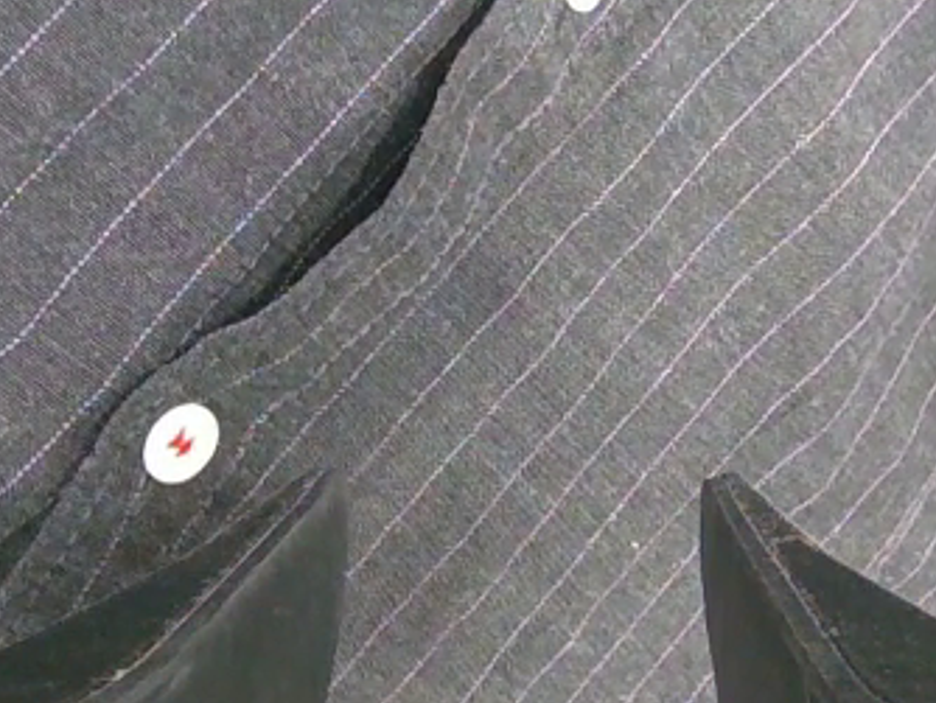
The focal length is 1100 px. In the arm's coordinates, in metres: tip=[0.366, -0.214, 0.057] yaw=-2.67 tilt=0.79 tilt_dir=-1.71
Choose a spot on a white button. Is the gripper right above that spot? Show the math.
White button: pixel (183, 441)
Going straight down, the gripper lands at: (421, 427)
Offset right in the image ≈ -0.039 m
Offset up in the image ≈ 0.007 m
Image right, in the arm's axes = (cos(yaw), sin(yaw)) = (cos(-2.67), sin(-2.67)) = (-0.891, -0.454)
Image up, in the arm's axes = (-sin(yaw), cos(yaw)) = (0.454, -0.891)
Move = offset right × image right + offset up × image up = -0.039 × (-0.891, -0.454) + 0.007 × (0.454, -0.891) = (0.038, 0.011) m
New position = tip + move = (0.366, -0.214) + (0.038, 0.011) = (0.404, -0.203) m
Distance to move = √(0.038² + 0.011²) = 0.040 m
Lined up (within 0.02 m)? 0.040 ≥ 0.02, so no
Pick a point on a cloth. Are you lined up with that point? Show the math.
Cloth: pixel (133, 65)
Going straight down, the gripper lands at: (421, 427)
Offset right in the image ≈ -0.040 m
Offset up in the image ≈ 0.056 m
Image right, in the arm's axes = (cos(yaw), sin(yaw)) = (cos(-2.67), sin(-2.67)) = (-0.891, -0.454)
Image up, in the arm's axes = (-sin(yaw), cos(yaw)) = (0.454, -0.891)
Move = offset right × image right + offset up × image up = -0.040 × (-0.891, -0.454) + 0.056 × (0.454, -0.891) = (0.061, -0.032) m
New position = tip + move = (0.366, -0.214) + (0.061, -0.032) = (0.427, -0.246) m
Distance to move = √(0.061² + (-0.032)²) = 0.069 m
Lined up (within 0.02 m)? 0.069 ≥ 0.02, so no
